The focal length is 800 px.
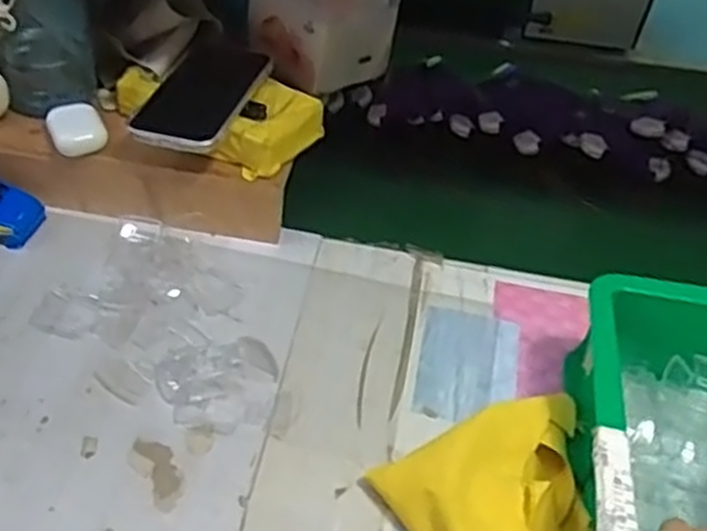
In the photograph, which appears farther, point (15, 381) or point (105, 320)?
point (105, 320)

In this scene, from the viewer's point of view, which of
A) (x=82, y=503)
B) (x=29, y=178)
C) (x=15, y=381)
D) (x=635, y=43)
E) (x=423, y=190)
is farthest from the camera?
(x=635, y=43)

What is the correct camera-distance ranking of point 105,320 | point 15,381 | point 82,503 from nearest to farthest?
1. point 82,503
2. point 15,381
3. point 105,320

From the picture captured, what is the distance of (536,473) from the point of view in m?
0.519

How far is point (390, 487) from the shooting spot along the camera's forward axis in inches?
19.40

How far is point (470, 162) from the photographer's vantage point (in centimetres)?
81.8

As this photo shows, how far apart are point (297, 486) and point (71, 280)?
0.258 m

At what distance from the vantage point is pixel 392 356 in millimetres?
600

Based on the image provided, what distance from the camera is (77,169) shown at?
66.8cm

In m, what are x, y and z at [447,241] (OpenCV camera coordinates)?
(0.089, -0.022, 0.796)

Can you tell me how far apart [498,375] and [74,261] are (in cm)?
34.7

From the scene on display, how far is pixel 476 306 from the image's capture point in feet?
2.126

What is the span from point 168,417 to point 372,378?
149 millimetres

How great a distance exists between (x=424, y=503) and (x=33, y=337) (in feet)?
1.019

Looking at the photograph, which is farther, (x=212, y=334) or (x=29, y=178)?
(x=29, y=178)

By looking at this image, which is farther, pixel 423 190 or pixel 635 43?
pixel 635 43

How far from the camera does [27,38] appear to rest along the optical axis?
0.686 metres

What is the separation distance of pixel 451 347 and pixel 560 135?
0.303 metres

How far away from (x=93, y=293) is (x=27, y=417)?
0.123 metres

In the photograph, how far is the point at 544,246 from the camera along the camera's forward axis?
78.6cm

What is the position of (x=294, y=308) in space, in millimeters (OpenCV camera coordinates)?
(-47, 34, 627)

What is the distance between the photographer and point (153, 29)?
72.7 cm

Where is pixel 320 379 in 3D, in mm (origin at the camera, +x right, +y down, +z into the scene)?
(-24, 82, 573)
